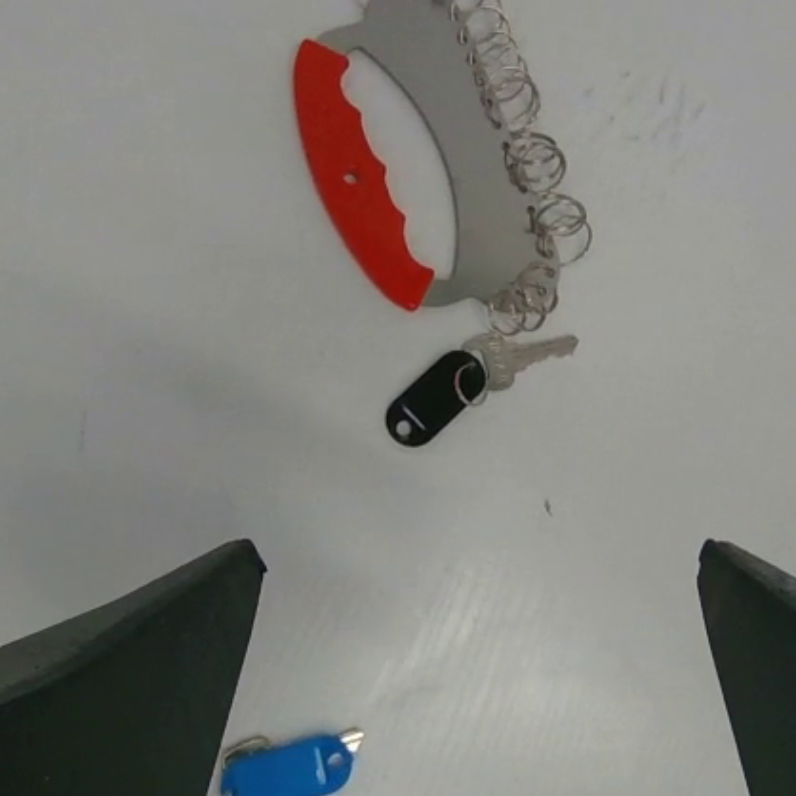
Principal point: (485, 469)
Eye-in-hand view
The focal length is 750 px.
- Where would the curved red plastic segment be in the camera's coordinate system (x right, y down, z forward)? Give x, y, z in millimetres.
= -57, -124, 309
